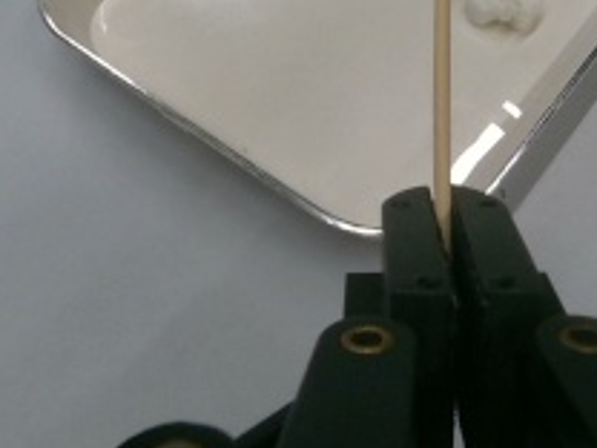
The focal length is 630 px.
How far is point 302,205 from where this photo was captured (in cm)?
14.7

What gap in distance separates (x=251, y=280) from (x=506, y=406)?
0.094m

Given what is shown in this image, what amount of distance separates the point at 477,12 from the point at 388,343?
14.6 cm

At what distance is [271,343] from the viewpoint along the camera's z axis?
0.151m

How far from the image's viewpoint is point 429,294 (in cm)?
7.6

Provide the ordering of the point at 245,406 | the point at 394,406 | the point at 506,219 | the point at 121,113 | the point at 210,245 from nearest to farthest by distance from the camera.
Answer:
the point at 394,406 < the point at 506,219 < the point at 245,406 < the point at 210,245 < the point at 121,113

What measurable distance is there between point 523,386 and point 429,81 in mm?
127

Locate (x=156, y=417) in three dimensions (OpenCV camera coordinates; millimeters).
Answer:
(-31, 43, 146)

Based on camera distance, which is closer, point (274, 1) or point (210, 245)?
point (210, 245)

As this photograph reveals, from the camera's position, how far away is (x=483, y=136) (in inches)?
6.71

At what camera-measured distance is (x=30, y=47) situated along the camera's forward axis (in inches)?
8.09

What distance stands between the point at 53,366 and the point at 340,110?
0.099 meters

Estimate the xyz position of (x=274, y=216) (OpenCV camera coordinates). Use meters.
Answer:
(-0.006, -0.002, 0.167)

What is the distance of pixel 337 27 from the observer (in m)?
0.195

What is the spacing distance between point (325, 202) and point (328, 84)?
1.59 inches

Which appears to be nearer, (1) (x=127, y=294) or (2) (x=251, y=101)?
(1) (x=127, y=294)

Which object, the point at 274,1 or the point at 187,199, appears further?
the point at 274,1

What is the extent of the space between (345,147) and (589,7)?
3.74 inches

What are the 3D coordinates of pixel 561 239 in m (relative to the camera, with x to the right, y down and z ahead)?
(0.068, 0.004, 0.155)

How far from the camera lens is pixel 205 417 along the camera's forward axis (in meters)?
0.145

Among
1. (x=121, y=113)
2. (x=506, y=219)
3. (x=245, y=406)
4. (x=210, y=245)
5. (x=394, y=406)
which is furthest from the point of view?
(x=121, y=113)

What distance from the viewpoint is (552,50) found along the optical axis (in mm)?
182

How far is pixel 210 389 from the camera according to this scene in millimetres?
148
